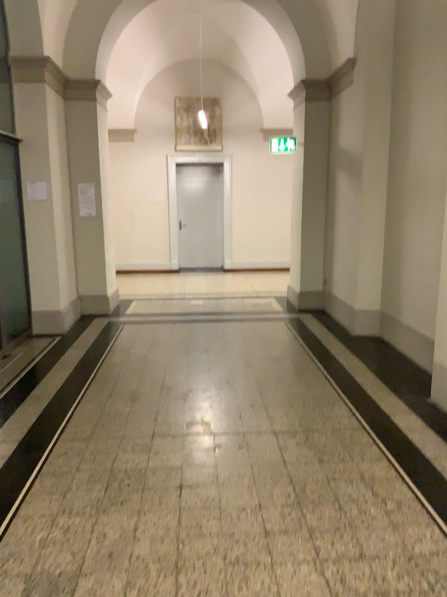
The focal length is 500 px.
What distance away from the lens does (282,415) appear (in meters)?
3.57

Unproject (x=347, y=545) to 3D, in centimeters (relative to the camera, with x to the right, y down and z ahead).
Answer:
(55, 112, 220)

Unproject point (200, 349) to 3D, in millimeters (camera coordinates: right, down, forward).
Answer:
(-222, 573, 4949)

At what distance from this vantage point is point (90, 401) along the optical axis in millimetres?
3795

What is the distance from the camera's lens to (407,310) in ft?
15.8

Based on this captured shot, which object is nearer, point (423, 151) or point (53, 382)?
point (53, 382)

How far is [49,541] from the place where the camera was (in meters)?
2.25

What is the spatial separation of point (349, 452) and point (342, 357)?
5.41 ft

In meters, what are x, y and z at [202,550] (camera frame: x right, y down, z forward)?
(-0.09, 1.12, 2.17)

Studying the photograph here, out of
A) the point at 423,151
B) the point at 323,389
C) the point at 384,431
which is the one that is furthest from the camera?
the point at 423,151

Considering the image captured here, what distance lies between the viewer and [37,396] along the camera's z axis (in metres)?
3.87

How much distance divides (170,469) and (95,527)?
1.94ft

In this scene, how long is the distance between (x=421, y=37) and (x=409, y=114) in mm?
640

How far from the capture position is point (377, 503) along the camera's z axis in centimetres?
250

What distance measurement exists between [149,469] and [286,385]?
1.60 m

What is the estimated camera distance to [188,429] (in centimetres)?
334

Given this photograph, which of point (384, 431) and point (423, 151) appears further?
point (423, 151)

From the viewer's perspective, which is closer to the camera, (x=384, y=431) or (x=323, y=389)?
(x=384, y=431)

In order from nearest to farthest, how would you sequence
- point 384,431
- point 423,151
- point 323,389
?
1. point 384,431
2. point 323,389
3. point 423,151

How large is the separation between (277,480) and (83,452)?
1.19m

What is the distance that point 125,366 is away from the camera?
179 inches

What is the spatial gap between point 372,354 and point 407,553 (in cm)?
281

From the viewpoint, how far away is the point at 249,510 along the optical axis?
96.7 inches
